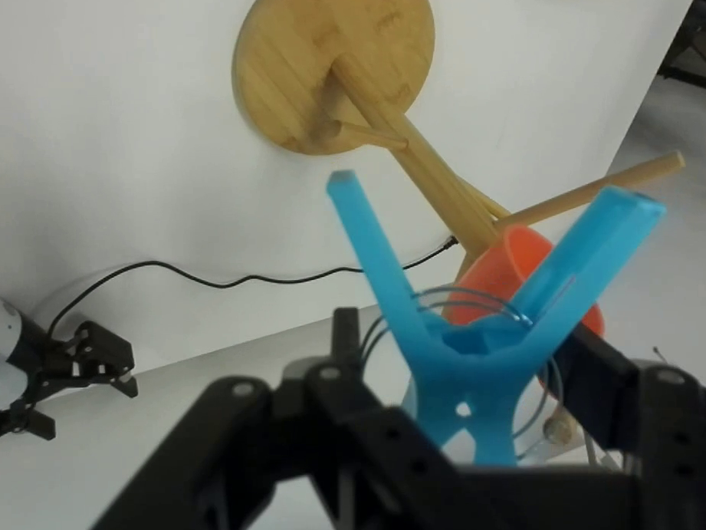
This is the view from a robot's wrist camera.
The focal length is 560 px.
(1) Could you estimate how far the peg at (x=469, y=381) is from the camera? Round it. Answer in a sentence.
Solution: The peg at (x=469, y=381) sits about 6in away.
(2) What's the distance between the peg at (x=469, y=381) and the point at (x=282, y=208)? Round it. Tell me briefly.
Solution: About 16in, straight-line.
(3) Please report the distance between the lens and the point at (x=305, y=325). Round it. Answer in a sentence.
Solution: The depth is 27in.
